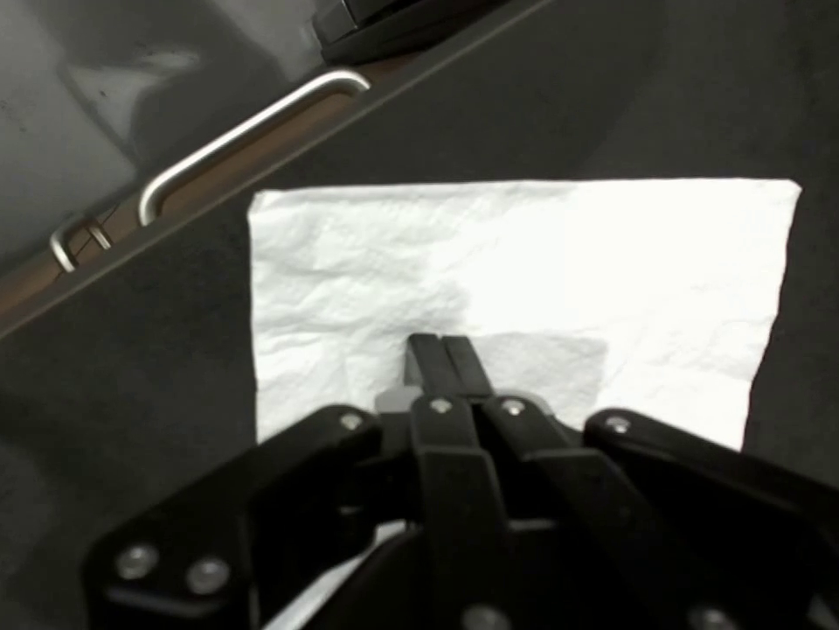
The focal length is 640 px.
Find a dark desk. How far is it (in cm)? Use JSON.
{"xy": [135, 350], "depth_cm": 15.8}
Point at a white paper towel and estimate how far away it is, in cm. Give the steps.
Pixel: (625, 255)
Edges: (251, 314), (776, 314)
Apparent size = 776 - 251 = 525 px
Real size ≈ 14.8 cm
Depth = focal length * real size / apparent size = 640 * 14.8 / 525 = 18.0 cm
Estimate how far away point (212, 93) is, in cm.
93.9
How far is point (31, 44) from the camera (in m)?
0.875
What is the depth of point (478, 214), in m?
0.161
